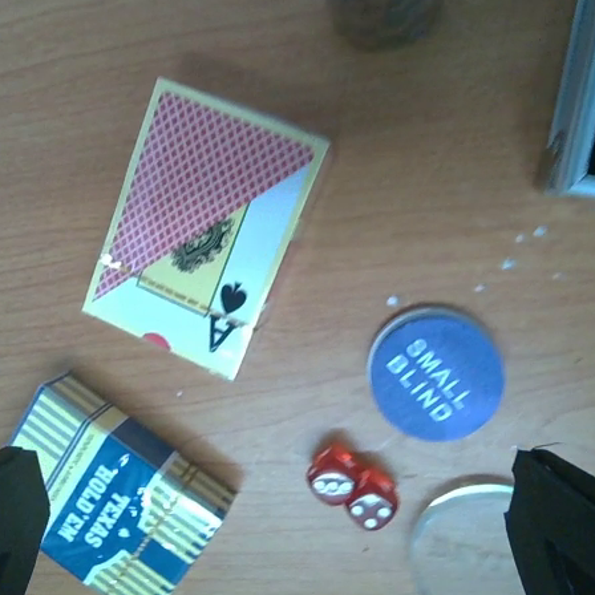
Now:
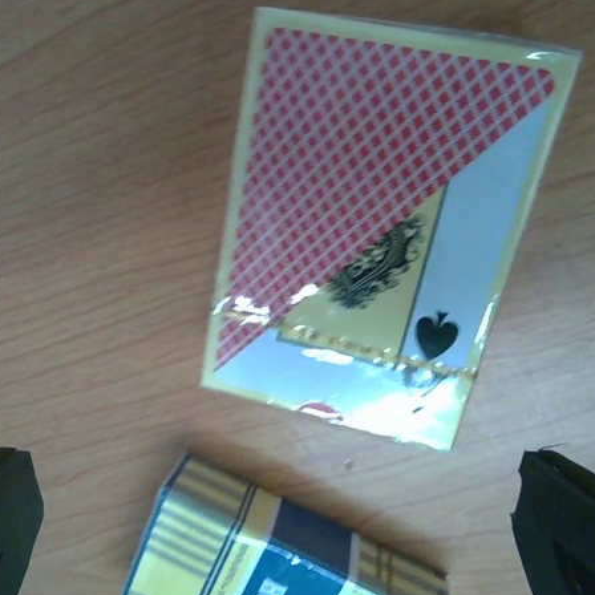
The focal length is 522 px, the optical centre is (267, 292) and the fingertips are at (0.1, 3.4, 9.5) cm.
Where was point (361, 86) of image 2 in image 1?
[208, 135]
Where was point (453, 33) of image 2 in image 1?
[263, 116]
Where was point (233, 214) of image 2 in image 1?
[122, 199]
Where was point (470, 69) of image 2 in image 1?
[269, 138]
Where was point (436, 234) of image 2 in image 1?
[239, 232]
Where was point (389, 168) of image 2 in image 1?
[217, 186]
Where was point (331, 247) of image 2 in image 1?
[177, 229]
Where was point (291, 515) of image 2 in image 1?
[132, 427]
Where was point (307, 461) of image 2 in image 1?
[151, 391]
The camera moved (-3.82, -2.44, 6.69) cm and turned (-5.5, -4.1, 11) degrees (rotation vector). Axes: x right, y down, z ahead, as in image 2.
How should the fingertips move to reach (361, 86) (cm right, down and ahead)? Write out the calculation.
Same point in image 1: (208, 135)
Lens distortion: small
With the camera's turn undone = (208, 135) rotated by (5.5, 4.1, -11) degrees = (210, 91)
Parallax in x = 210 − 361 = -151 px
Pixels from centre = 210 − 267 = -57 px
Depth = (focal length × move right − pixels from centre × move ahead) ÷ parallax = (522 × (-3.82) − (-57) × 6.69) ÷ (-151) = (-1994.04 − (-381.33)) ÷ (-151) = -1612.71 ÷ (-151) = 10.7 cm
Right of the camera = (x − centre x) × depth ÷ focal length = (361 − 267) × 10.7 ÷ 522 = 1.9 cm
Down from the camera = (y − centre y) × depth ÷ focal length = (86 − 292) × 10.7 ÷ 522 = -4.2 cm
From the fingertips = (right, down, depth) − fingertips = (1.9, -4.2, 10.7) − (0.1, 3.4, 9.5) = (1.8, -7.6, 1.2) cm
If I closed now, would that point be between the fingertips? no
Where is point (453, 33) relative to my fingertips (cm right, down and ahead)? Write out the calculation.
Same point in image 1: (263, 116)
Lens distortion: small
With the camera's turn undone = (263, 116) rotated by (5.5, 4.1, -11) degrees = (261, 59)
Parallax in x = 261 − 453 = -192 px
Pixels from centre = 261 − 267 = -6 px
Depth = (focal length × move right − pixels from centre × move ahead) ÷ parallax = (522 × (-3.82) − (-6) × 6.69) ÷ (-192) = (-1994.04 − (-40.14)) ÷ (-192) = -1953.9 ÷ (-192) = 10.2 cm
Right of the camera = (x − centre x) × depth ÷ focal length = (453 − 267) × 10.2 ÷ 522 = 3.6 cm
Down from the camera = (y − centre y) × depth ÷ focal length = (33 − 292) × 10.2 ÷ 522 = -5.1 cm
From the fingertips = (right, down, depth) − fingertips = (3.6, -5.1, 10.2) − (0.1, 3.4, 9.5) = (3.5, -8.5, 0.7) cm
If I closed now, would that point be between the fingertips? no
